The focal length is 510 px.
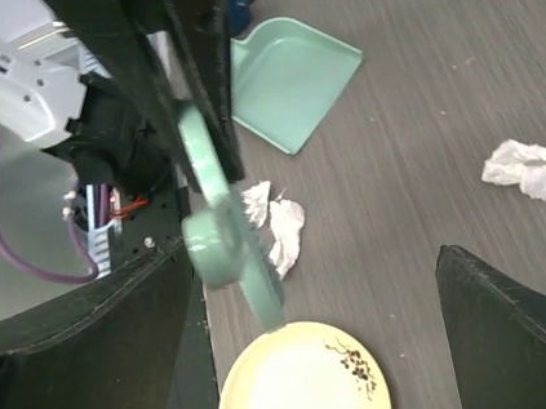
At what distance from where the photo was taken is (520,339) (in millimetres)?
83

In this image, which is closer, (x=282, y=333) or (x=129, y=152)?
(x=282, y=333)

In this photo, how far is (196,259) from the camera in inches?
5.20

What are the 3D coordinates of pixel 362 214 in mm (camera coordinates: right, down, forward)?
(87, 10, 488)

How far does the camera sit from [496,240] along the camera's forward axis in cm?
43.3

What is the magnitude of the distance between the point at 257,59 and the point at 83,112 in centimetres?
22.6

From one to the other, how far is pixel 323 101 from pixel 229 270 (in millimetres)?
439

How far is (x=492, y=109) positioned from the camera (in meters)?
0.48

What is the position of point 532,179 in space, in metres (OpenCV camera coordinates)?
(0.227, -0.021, 0.422)

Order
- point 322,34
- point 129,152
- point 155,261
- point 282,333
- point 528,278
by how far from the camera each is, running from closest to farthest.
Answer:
point 155,261, point 528,278, point 282,333, point 129,152, point 322,34

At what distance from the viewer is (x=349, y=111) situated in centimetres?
53.4

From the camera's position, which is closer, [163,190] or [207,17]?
[207,17]

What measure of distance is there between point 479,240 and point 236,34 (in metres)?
0.39

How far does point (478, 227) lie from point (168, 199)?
12.82 inches

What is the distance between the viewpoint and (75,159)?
47.3 centimetres

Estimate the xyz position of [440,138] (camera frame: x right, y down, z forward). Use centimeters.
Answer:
(16.6, -6.5, 48.6)

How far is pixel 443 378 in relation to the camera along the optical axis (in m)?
0.41

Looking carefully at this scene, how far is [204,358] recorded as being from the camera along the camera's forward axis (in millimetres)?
493

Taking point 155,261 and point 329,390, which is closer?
point 155,261

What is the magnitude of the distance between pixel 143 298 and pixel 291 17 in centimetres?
55.9

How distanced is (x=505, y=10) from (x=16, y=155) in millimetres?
622

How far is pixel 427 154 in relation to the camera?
1.592 ft

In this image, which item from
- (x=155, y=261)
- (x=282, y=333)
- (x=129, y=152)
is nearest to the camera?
(x=155, y=261)
